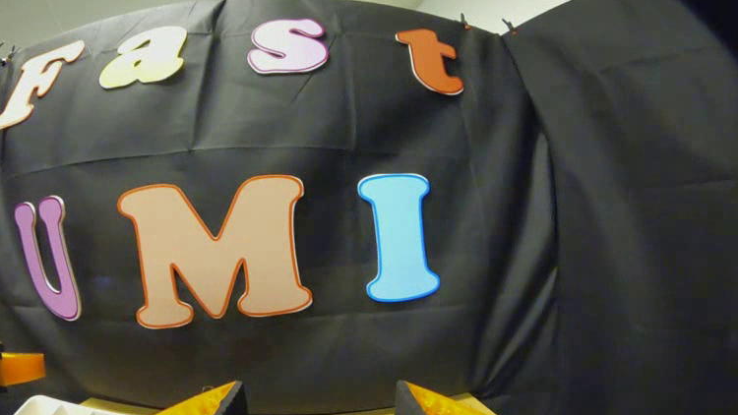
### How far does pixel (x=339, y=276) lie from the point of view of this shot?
61.7 centimeters

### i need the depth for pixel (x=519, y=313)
71.2 centimeters

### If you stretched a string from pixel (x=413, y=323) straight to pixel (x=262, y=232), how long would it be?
39.6 centimeters

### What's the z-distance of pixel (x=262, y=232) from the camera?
56.0 centimeters

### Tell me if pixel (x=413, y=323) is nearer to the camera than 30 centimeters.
no

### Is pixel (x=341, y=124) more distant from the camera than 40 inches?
no

